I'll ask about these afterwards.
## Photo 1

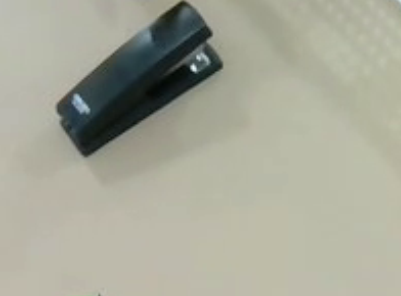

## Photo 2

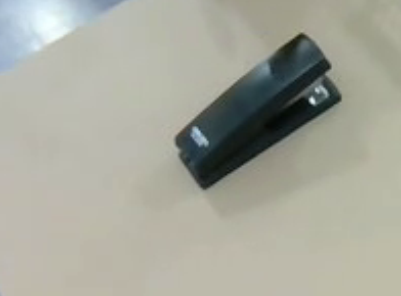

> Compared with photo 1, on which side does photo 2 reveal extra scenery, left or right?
left
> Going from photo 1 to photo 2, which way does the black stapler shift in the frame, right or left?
right
